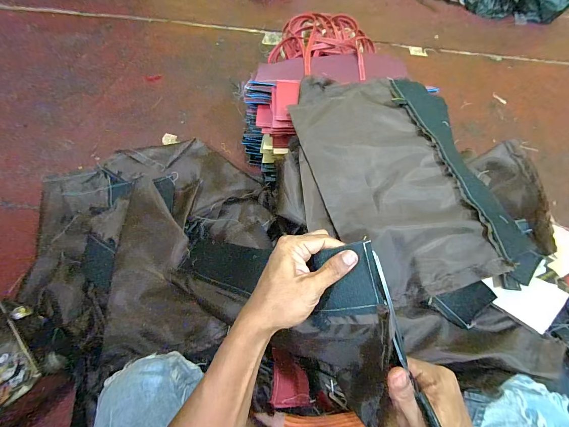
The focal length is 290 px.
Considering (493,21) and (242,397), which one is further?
(493,21)

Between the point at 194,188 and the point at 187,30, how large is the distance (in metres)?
1.002

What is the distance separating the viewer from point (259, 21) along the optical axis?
1432mm

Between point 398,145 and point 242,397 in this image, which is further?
point 398,145

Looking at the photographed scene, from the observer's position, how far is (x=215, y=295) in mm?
497

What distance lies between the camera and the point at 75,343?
51.7 cm

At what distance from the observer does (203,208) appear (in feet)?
2.117

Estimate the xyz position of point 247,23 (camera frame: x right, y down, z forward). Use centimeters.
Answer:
(-17.8, -91.2, 141.6)

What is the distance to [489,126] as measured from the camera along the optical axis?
1.050 meters

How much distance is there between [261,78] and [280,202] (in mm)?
437

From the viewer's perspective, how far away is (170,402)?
1.095ft

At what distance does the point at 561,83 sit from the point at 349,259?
1626 millimetres

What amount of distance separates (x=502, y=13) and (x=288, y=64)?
160.4 centimetres

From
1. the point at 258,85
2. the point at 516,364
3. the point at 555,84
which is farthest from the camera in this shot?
the point at 555,84

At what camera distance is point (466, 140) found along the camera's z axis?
1010 millimetres

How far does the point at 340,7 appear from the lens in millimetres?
1680

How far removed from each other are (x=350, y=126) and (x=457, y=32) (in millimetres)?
1366

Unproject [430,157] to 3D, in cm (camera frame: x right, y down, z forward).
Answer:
(26.6, -10.3, 53.8)

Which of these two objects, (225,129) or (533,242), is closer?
(533,242)

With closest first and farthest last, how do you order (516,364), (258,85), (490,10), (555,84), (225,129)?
(516,364)
(258,85)
(225,129)
(555,84)
(490,10)

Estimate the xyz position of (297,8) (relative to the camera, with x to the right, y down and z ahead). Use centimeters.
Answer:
(7.3, -111.7, 160.5)

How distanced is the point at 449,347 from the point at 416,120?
40.0 cm

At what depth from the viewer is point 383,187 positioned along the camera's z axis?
0.547m
